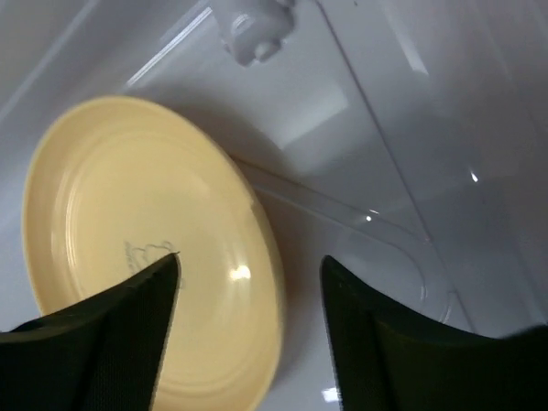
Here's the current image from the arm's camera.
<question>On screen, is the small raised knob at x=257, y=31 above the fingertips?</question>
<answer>yes</answer>
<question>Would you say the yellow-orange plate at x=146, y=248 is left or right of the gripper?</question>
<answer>left</answer>
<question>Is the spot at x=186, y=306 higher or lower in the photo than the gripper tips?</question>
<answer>lower</answer>
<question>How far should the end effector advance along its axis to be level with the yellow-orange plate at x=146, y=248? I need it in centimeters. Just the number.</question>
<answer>4.3</answer>
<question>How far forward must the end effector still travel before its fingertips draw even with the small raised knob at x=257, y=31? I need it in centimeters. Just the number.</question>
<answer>8.8</answer>
